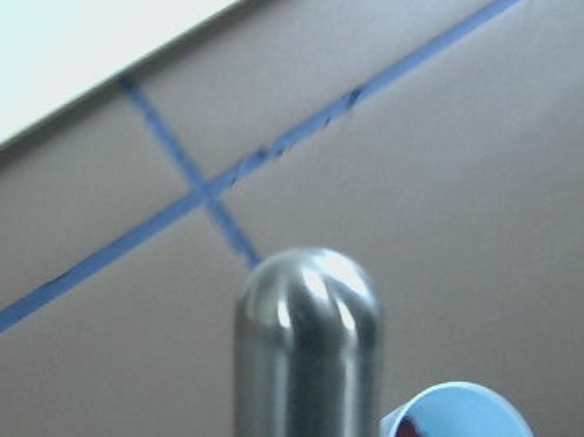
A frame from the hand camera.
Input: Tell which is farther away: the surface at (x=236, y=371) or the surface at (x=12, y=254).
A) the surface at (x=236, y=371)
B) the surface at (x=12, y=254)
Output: B
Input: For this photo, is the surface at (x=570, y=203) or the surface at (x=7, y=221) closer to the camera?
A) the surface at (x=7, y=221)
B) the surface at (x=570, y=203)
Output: A
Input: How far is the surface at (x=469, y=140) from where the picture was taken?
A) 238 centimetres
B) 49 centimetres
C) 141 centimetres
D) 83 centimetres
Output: B
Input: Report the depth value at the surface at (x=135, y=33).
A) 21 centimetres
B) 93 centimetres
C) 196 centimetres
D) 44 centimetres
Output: D
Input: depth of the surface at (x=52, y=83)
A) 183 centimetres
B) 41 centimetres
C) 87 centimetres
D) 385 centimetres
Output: B
